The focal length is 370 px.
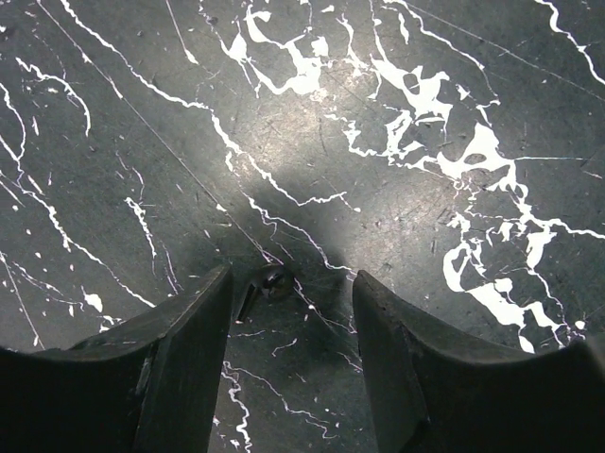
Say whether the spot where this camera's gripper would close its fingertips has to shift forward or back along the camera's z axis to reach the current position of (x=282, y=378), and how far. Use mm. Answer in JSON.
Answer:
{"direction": "forward", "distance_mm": 19}

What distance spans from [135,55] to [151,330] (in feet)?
0.394

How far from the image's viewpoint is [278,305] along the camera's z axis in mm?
165

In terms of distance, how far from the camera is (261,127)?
0.510ft

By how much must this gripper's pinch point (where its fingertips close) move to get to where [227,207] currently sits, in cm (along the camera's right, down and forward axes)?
(-2.7, -2.8, 0.9)

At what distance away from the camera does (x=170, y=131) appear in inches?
6.06

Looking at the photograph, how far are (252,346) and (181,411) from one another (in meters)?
0.084

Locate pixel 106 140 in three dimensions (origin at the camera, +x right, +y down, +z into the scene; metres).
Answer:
(-0.079, -0.037, 0.153)

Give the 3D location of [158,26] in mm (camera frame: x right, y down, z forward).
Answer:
(-56, -82, 149)

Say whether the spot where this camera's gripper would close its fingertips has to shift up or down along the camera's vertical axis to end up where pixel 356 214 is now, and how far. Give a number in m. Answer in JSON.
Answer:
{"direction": "up", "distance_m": 0.025}

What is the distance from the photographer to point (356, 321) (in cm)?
13.7

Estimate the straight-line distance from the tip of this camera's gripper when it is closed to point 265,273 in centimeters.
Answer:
1.7

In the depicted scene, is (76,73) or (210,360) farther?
(76,73)

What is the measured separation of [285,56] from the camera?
0.500 ft

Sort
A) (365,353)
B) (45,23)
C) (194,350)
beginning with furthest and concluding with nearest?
(45,23), (365,353), (194,350)

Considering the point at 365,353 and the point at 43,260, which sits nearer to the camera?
the point at 365,353

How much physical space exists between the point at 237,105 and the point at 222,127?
0.011 m

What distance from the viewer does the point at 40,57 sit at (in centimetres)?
14.8

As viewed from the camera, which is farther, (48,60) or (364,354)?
(48,60)

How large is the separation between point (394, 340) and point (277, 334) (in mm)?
91

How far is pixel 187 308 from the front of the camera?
0.097 metres

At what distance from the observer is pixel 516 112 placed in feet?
0.521

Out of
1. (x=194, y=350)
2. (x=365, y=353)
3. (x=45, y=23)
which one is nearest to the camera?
(x=194, y=350)

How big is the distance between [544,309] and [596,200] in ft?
0.177

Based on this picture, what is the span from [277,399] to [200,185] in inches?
4.05

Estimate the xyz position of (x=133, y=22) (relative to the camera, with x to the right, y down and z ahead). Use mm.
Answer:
(-66, -84, 148)

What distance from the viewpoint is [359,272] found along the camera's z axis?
5.69 inches
